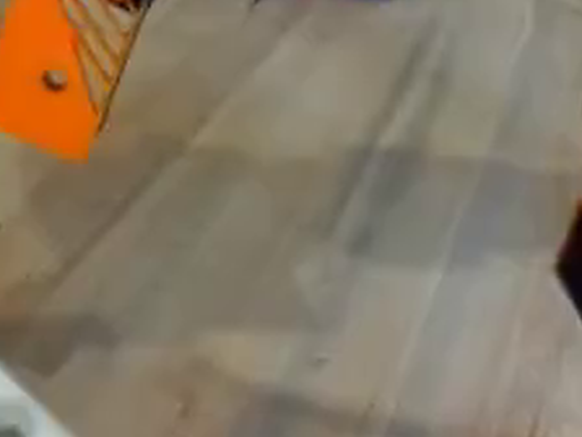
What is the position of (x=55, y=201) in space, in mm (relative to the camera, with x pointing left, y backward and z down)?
(112, -443, -8)

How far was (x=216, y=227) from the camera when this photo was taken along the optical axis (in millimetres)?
458

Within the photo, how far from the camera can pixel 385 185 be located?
1.717 feet

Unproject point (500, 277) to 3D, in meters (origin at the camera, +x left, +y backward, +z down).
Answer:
(-0.099, -0.486, 0.028)

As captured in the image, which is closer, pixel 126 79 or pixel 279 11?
pixel 126 79

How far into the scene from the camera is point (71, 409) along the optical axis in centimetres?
35.1

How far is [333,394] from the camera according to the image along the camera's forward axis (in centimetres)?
39.5

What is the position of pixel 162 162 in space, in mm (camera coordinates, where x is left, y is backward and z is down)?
(67, -490, -29)

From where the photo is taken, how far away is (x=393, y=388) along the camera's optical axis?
16.01 inches

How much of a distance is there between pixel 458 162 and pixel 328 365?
19.8 centimetres

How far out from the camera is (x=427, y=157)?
21.98 inches

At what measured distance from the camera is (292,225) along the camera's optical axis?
1.560 ft

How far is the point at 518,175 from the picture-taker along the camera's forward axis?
1.860 feet

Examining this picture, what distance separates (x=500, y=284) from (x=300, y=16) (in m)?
0.270

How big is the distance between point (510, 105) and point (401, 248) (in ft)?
0.628

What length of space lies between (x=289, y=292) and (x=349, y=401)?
0.064m

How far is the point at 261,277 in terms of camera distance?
0.439m

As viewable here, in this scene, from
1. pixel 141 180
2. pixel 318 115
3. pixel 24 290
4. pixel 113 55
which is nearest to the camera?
pixel 113 55

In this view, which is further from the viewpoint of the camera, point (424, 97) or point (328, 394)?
point (424, 97)

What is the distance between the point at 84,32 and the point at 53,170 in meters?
0.201

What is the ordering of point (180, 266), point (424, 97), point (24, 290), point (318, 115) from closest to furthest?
point (24, 290)
point (180, 266)
point (318, 115)
point (424, 97)

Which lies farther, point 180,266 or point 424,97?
point 424,97

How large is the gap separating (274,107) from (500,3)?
0.283 metres
